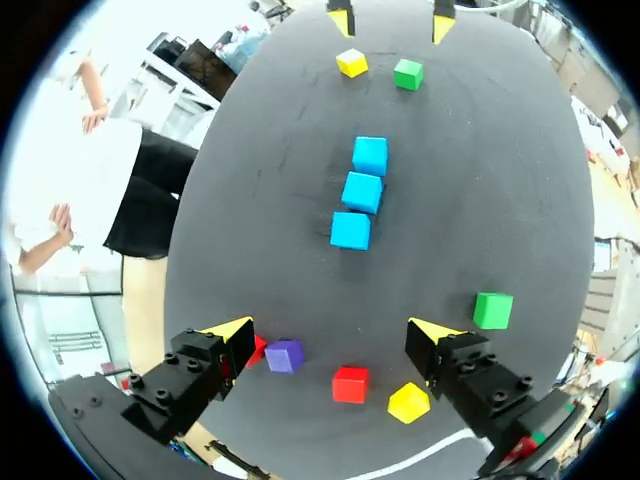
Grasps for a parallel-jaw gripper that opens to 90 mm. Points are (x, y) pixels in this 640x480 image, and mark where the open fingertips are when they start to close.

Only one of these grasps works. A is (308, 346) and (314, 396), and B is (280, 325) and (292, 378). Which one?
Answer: B

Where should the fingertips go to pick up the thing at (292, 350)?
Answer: [[271, 322], [307, 382]]

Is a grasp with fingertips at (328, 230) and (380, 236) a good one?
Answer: Yes

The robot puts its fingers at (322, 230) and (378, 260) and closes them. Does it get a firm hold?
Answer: Yes

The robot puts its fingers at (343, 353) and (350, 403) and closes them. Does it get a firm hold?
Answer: Yes

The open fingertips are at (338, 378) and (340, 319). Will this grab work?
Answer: No

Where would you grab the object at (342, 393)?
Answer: [[329, 379], [378, 380]]

